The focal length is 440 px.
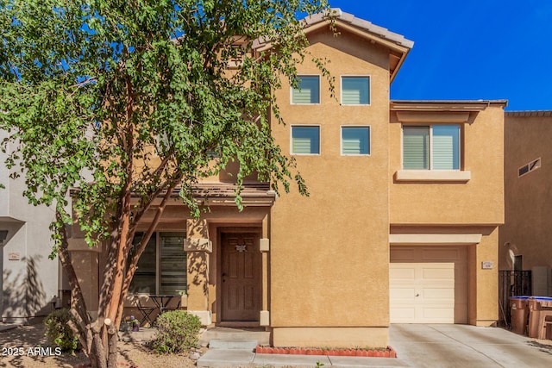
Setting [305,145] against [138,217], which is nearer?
[138,217]

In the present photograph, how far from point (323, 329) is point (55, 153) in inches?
261

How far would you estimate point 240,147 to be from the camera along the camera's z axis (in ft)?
23.2

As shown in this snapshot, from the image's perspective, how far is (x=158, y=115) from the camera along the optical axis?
632cm

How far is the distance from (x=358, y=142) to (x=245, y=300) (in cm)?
502

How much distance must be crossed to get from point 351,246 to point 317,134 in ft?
8.89

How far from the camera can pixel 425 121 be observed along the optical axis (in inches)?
468

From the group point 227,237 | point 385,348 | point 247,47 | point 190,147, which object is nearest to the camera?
point 190,147

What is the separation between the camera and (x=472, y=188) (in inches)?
465

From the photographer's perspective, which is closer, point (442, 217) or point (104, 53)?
point (104, 53)

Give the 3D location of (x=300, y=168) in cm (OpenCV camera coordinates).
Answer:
(57, -36, 1020)

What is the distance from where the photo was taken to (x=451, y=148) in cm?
1199

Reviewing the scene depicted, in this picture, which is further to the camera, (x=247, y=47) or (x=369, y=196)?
(x=369, y=196)

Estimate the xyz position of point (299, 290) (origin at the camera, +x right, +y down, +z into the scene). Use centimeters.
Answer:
(54, 240, 991)

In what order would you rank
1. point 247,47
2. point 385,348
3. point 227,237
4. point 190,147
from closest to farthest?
point 190,147, point 247,47, point 385,348, point 227,237

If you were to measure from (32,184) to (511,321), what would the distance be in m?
11.9

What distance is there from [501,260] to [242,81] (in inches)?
529

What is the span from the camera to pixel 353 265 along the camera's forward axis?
9.94 meters

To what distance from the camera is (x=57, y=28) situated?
685 cm

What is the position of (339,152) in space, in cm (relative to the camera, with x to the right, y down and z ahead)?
(148, -75, 1023)

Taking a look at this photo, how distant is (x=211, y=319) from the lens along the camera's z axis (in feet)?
36.0

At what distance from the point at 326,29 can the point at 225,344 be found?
7668mm

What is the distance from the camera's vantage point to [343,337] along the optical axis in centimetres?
976
